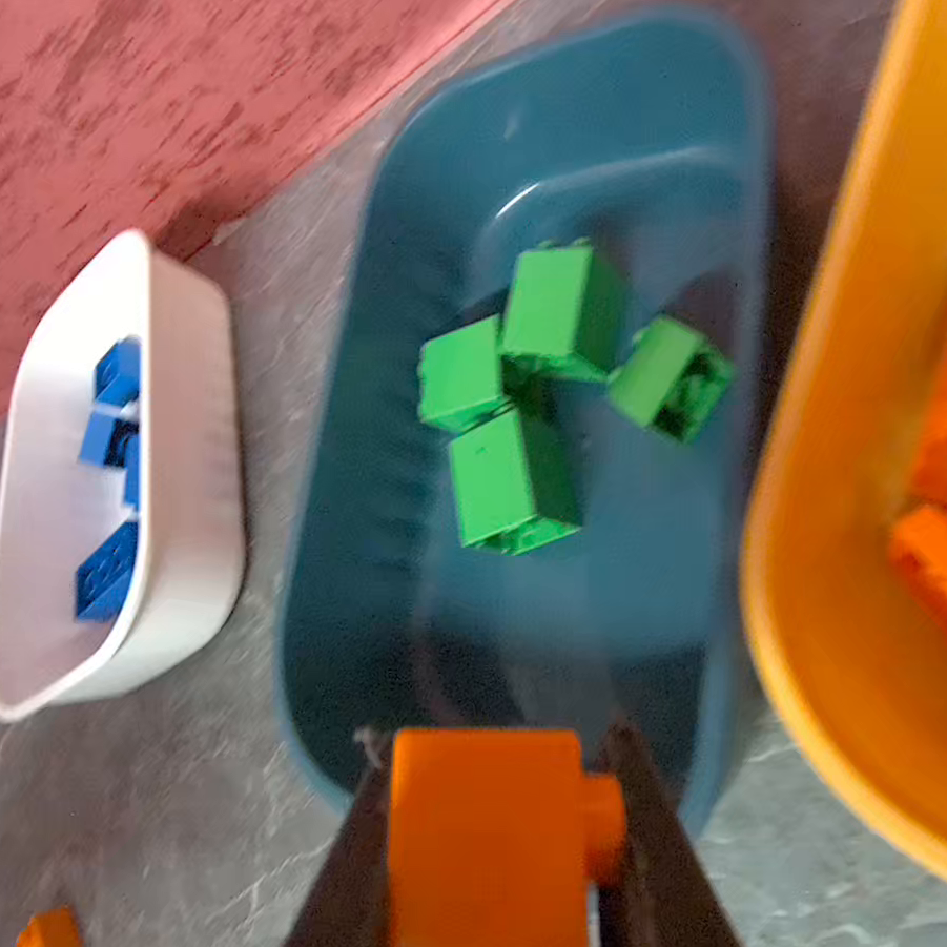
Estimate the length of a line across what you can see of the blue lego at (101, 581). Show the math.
Actual size ~ 5.3 cm
Edges: (92, 620), (115, 529)
Size in the image = sqrt((115 - 92)**2 + (620 - 529)**2) = 94 px
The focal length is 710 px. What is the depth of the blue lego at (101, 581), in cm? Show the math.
Depth = focal length * actual size / size in the image = 710 * 5.3 / 94 = 40.0 cm
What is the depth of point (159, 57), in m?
0.41
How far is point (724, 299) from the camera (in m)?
0.25
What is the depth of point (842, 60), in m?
0.25
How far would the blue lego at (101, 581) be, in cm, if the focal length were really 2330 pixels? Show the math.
Depth = focal length * actual size / size in the image = 2330 * 5.3 / 94 = 131.4 cm
